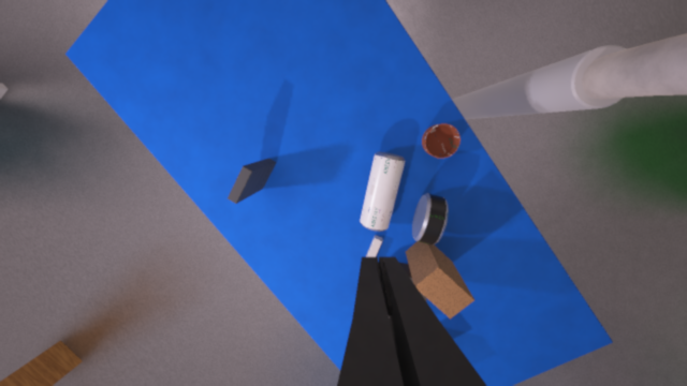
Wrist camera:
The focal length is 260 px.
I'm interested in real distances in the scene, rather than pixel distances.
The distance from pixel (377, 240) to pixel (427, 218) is 12.4 cm.
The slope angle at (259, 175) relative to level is 90 degrees.
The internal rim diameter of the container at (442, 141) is 5.3 cm.
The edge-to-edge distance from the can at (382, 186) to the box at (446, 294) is 6.8 cm.
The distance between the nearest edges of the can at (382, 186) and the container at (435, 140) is 3.8 cm.
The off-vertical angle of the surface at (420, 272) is 0 degrees.
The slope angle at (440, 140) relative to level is 0 degrees.
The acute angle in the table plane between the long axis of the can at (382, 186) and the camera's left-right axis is 79 degrees.
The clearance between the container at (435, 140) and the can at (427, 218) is 6.1 cm.
